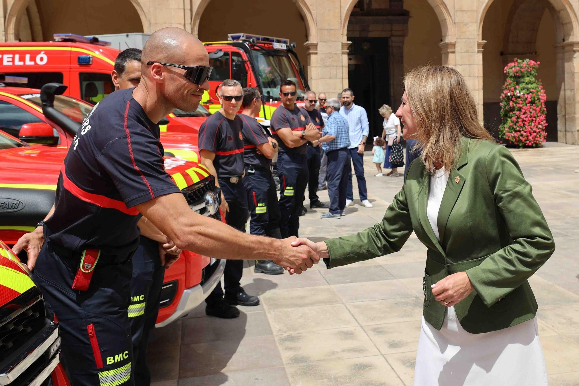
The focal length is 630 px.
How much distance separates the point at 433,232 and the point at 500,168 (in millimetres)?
374

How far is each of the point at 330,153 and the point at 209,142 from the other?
4389 mm

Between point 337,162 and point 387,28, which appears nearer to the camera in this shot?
point 337,162

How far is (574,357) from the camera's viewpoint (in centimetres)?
435

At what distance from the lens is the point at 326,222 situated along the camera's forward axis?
379 inches

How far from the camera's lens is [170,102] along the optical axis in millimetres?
2553

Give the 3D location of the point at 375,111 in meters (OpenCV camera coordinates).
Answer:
(3.18, -3.04, 23.44)

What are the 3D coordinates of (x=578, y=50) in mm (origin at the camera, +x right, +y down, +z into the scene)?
(9392, -4623, 20500)

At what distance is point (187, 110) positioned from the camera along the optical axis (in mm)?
2617

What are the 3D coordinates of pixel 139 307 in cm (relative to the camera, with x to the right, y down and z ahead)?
(-79, 60, 332)

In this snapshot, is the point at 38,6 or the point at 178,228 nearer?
the point at 178,228

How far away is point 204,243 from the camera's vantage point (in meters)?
2.44

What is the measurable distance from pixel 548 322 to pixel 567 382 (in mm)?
1115

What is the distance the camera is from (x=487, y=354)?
2.45 meters

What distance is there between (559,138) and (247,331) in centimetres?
1943

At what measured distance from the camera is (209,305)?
5.49 meters

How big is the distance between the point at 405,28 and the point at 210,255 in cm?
2152

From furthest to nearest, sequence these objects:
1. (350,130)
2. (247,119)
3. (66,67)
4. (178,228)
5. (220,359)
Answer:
(350,130) → (66,67) → (247,119) → (220,359) → (178,228)

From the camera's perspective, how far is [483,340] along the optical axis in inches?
96.6

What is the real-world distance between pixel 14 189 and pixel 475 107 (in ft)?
8.53

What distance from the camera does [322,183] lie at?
1294cm

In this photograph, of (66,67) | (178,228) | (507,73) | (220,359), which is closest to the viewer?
(178,228)

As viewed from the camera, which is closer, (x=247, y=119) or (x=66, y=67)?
(x=247, y=119)
